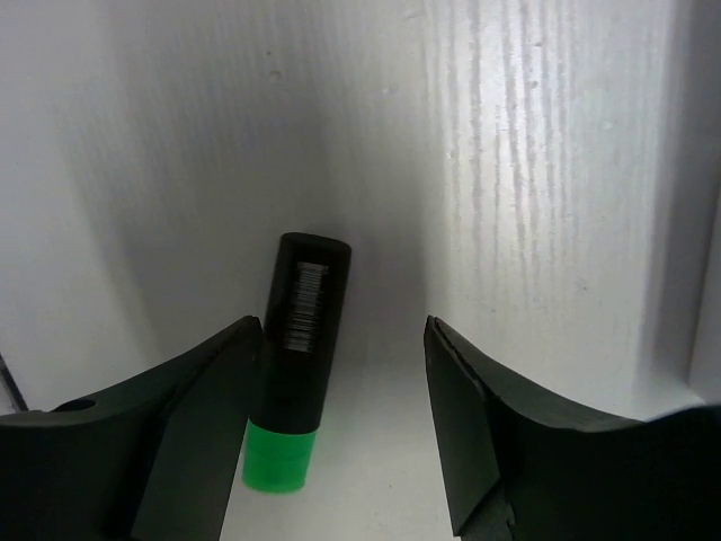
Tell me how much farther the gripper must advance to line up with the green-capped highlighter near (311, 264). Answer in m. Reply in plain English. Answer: The green-capped highlighter near (311, 264) lies ahead of the gripper tips, along the gripper axis, by 0.012 m.
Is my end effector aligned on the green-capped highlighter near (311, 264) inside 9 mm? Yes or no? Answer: no
